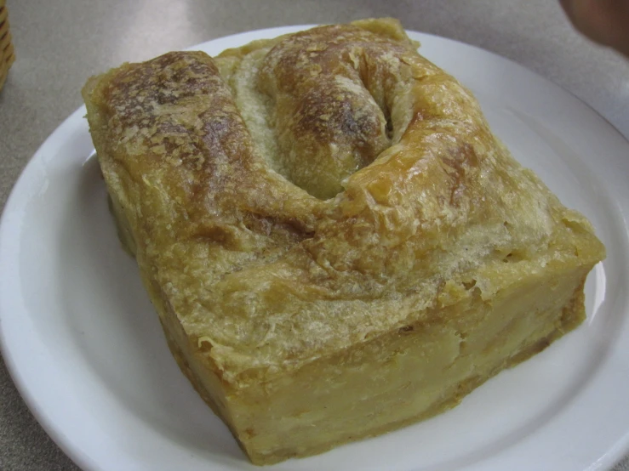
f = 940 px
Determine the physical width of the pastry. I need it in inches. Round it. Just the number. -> 4
